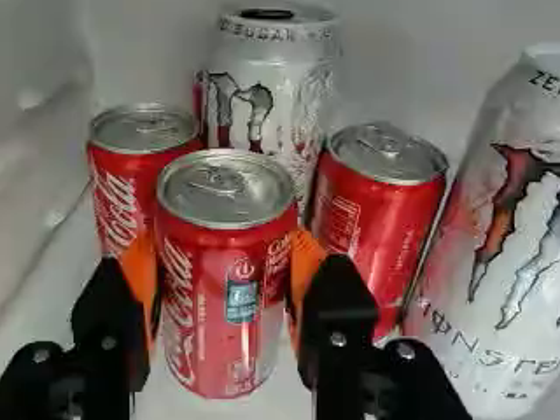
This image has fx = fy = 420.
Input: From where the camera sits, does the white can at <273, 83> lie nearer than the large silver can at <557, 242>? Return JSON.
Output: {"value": false}
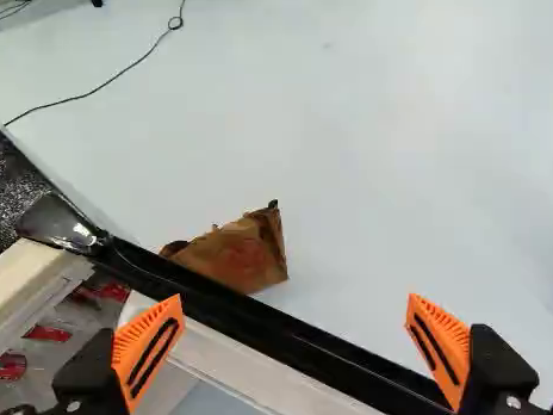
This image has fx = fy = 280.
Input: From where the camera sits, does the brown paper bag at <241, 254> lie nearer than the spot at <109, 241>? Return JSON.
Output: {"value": false}
